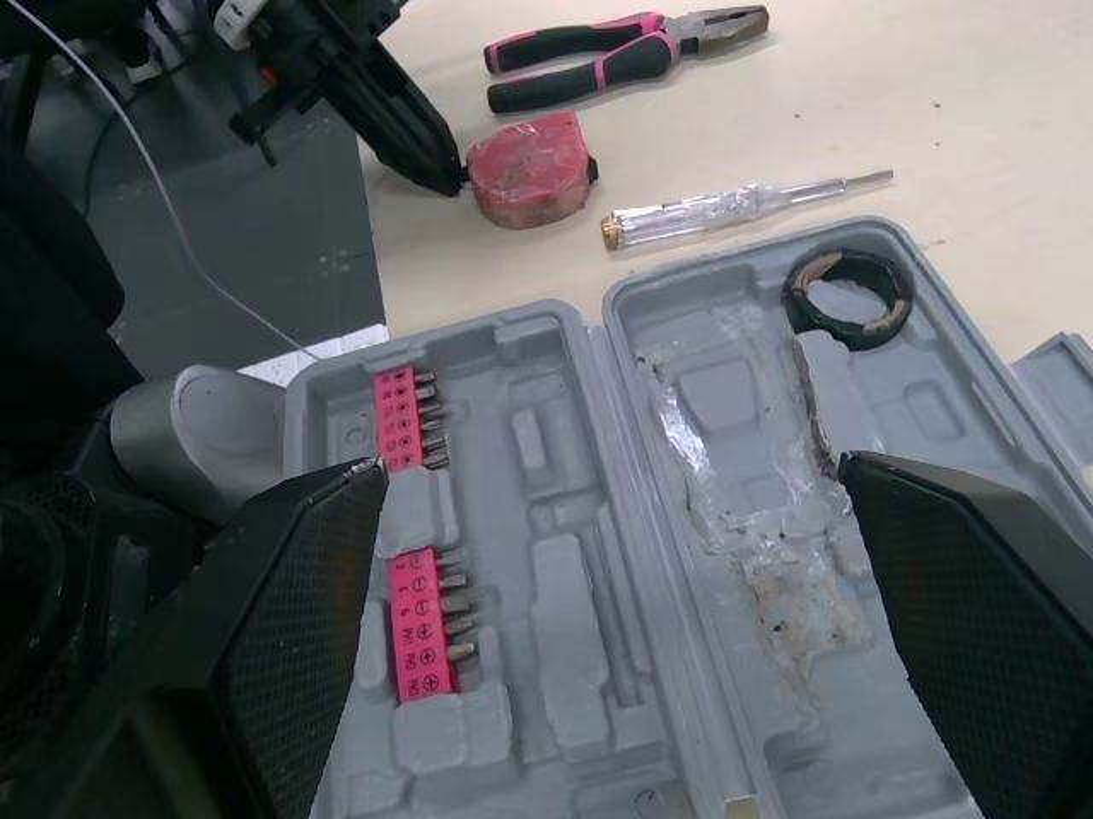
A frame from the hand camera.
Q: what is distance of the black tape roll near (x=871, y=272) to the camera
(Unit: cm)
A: roughly 26 centimeters
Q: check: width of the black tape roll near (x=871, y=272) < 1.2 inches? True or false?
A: false
